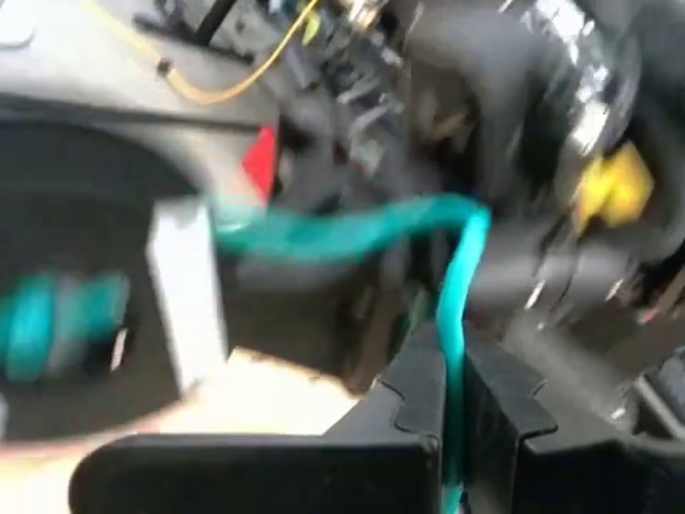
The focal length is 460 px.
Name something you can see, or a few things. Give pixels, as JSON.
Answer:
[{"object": "teal-green cord", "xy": [346, 233]}]

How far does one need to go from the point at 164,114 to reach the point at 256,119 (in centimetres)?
66.7

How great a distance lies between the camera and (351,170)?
6.29 inches

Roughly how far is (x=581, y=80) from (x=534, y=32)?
0.058 ft

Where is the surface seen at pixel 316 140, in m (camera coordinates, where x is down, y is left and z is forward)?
(-0.048, 0.010, 0.193)

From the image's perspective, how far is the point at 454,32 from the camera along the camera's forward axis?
0.392 feet

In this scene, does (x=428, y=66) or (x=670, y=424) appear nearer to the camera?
(x=428, y=66)

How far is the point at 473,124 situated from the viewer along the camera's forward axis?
129 millimetres

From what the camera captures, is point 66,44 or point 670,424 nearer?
point 670,424

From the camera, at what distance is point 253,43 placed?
3244 millimetres

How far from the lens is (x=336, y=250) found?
0.131 metres

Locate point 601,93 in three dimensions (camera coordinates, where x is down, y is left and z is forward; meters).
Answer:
(-0.046, -0.073, 0.123)

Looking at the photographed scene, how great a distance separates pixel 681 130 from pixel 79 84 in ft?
6.728

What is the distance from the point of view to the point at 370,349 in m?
0.138

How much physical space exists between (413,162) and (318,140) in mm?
52

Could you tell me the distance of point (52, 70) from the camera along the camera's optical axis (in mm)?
1748

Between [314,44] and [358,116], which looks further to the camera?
[314,44]

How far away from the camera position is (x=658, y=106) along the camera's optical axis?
0.138 m
